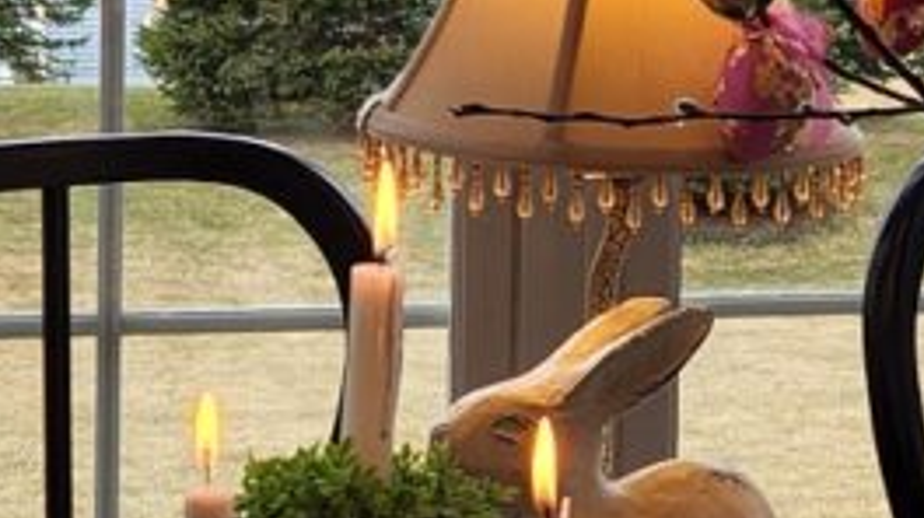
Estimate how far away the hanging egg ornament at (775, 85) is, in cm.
130.1
